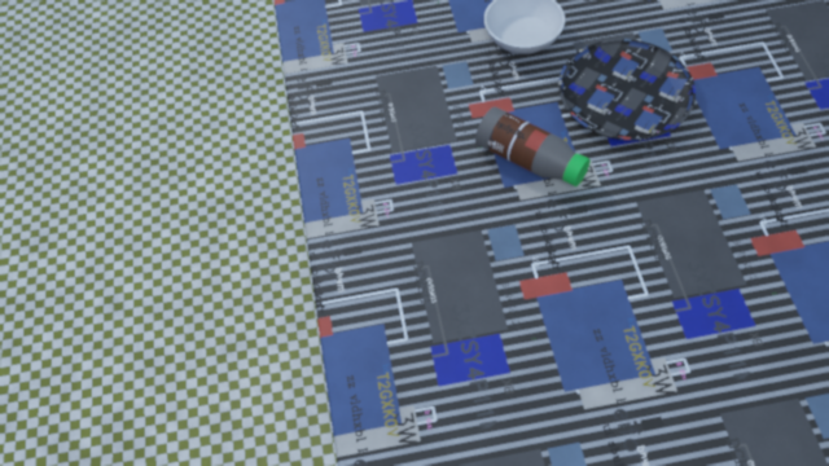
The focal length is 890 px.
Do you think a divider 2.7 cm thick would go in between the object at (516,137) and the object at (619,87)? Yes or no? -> Yes.
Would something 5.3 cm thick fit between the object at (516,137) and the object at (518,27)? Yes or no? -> Yes.
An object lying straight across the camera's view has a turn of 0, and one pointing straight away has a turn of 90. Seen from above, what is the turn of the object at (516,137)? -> 35°.
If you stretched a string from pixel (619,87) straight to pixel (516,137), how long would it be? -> 15.5 cm.
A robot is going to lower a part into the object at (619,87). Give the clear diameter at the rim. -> 13.5 cm.
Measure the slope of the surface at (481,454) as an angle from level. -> 0°.
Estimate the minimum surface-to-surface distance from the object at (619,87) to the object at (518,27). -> 2.5 cm.
